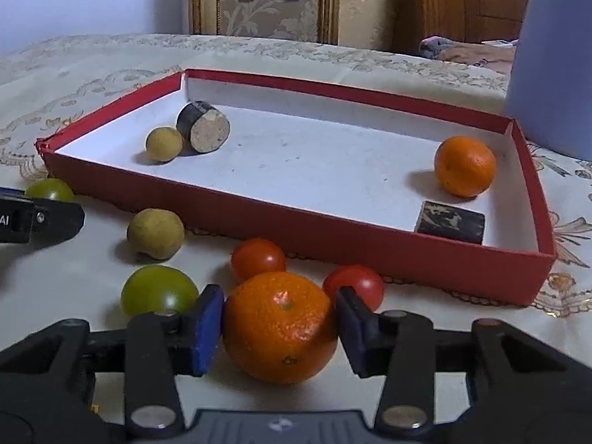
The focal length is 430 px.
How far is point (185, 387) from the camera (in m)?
0.153
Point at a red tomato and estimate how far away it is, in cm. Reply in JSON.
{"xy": [369, 281], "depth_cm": 18.1}
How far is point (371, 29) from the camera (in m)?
1.239
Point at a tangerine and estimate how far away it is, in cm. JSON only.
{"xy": [279, 332], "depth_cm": 12.0}
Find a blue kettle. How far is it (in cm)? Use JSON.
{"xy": [576, 89], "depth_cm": 33.3}
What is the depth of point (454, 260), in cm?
18.8
